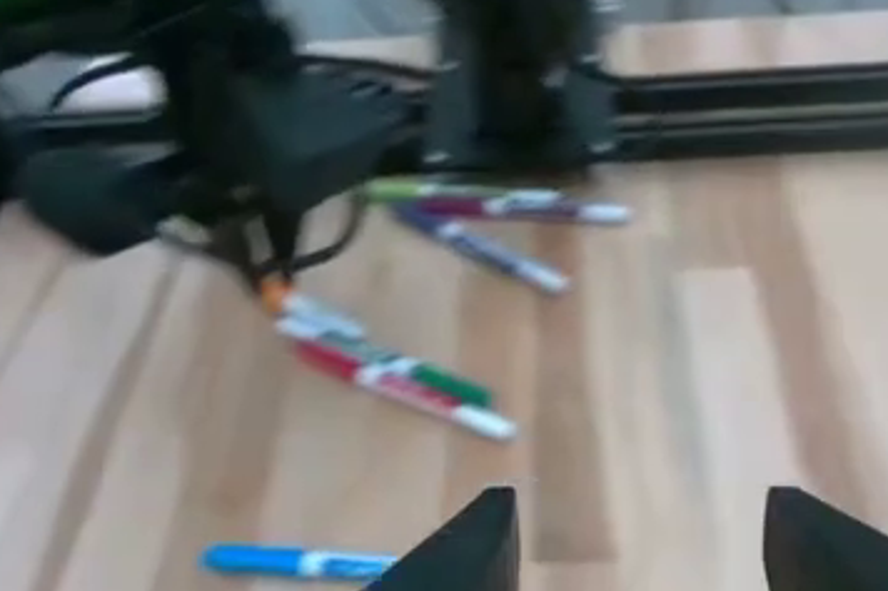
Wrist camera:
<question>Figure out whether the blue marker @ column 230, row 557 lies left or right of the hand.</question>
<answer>The blue marker @ column 230, row 557? left.</answer>
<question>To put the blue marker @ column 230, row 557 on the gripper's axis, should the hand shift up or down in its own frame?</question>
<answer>It's down.</answer>
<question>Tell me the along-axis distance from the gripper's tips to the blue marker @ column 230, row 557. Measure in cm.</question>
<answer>Estimated 22.2 cm.</answer>
